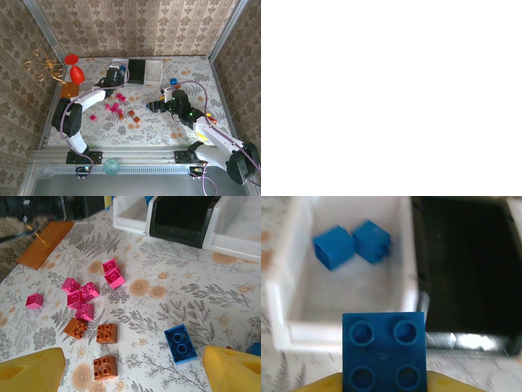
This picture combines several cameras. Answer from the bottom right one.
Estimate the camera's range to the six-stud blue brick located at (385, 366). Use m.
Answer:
Roughly 0.08 metres.
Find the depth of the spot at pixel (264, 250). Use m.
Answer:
Roughly 0.27 metres from the viewpoint.
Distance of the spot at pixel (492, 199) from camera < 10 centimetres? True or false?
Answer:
false
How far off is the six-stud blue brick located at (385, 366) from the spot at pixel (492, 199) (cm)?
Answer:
I get 26 centimetres.
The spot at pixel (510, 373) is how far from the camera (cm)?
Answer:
Looks like 24 centimetres.
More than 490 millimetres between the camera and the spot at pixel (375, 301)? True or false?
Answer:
false
